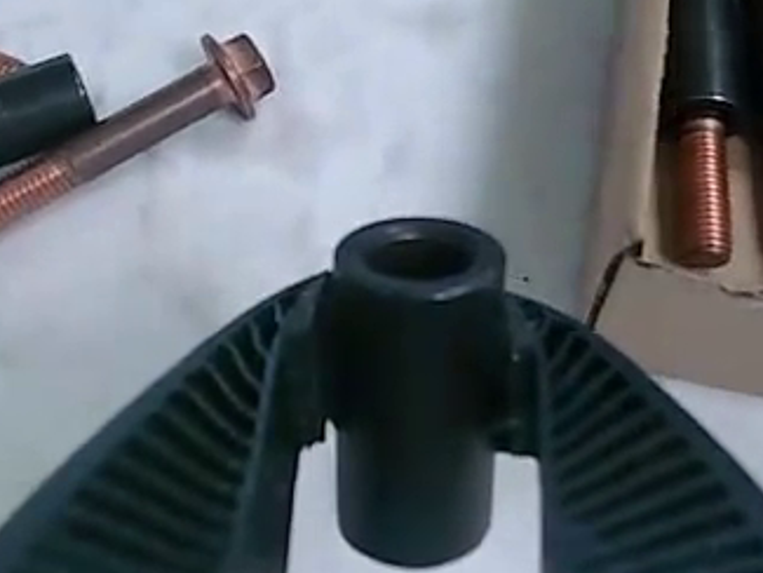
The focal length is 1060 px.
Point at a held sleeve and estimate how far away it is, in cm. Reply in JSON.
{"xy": [423, 391], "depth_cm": 11.7}
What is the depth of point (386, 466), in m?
0.122
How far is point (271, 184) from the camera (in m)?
0.226
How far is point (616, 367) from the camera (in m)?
0.113
